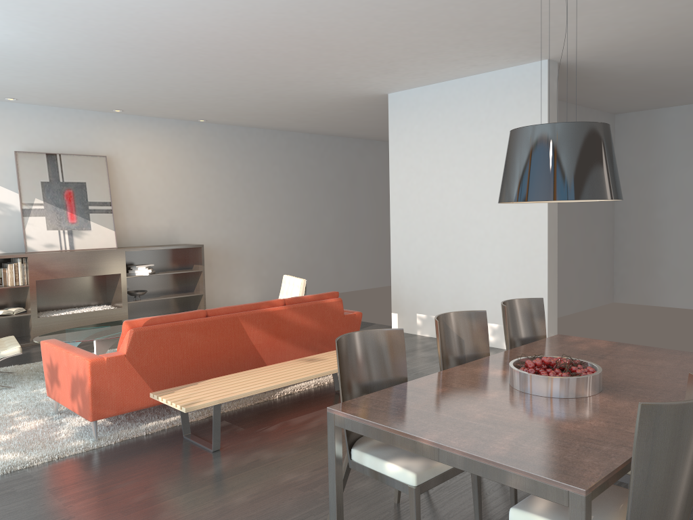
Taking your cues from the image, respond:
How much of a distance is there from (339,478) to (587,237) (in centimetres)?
786

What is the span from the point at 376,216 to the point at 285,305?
313 inches

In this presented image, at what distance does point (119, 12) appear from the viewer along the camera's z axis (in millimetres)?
4601

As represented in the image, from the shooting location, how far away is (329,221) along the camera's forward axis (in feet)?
39.2

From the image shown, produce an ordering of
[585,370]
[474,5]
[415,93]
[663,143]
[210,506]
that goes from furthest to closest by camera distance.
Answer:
[663,143] > [415,93] > [474,5] > [210,506] > [585,370]

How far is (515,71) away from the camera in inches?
258

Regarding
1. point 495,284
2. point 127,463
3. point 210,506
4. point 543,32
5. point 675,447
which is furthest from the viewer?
point 495,284

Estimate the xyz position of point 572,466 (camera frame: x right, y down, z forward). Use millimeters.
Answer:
(748, 700, 1983)

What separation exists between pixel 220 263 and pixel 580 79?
6223 mm

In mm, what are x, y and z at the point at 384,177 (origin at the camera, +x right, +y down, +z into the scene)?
(814, -1668, 13001)

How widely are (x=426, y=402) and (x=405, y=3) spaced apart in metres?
3.15

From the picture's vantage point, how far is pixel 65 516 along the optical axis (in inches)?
125

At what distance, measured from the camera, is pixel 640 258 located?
9.82 meters

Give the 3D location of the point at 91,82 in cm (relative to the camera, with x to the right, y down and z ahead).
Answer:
(-295, -198, 692)

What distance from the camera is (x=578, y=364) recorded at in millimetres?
2968

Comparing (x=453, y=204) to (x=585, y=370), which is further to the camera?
(x=453, y=204)

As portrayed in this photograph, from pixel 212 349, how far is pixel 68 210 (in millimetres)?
4719

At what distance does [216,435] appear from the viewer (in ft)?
13.1

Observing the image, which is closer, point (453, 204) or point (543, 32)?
point (543, 32)

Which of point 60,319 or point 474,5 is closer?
point 474,5

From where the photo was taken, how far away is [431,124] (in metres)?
7.42

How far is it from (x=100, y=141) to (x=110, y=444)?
5811 millimetres

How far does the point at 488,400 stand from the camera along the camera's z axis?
107 inches
